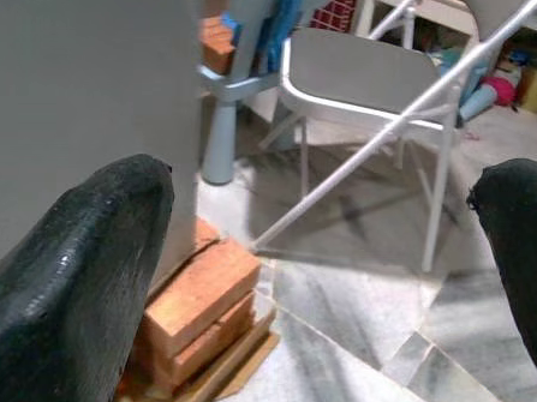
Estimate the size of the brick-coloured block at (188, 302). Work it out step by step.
Physical size ≈ 22.2 cm
Opposite edges: (146, 340), (248, 250)
Size in the image = √((248 − 146)² + (340 − 250)²) = 136 px
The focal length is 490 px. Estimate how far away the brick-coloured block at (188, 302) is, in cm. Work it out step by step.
Depth = focal length × physical size ÷ size in the image = 490 × 22.2 ÷ 136 = 80.0 cm
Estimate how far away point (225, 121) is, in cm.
121.1
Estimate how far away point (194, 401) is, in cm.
79.3
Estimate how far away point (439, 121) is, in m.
0.955
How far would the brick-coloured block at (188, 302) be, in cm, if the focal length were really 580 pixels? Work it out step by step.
Depth = focal length × physical size ÷ size in the image = 580 × 22.2 ÷ 136 = 94.7 cm
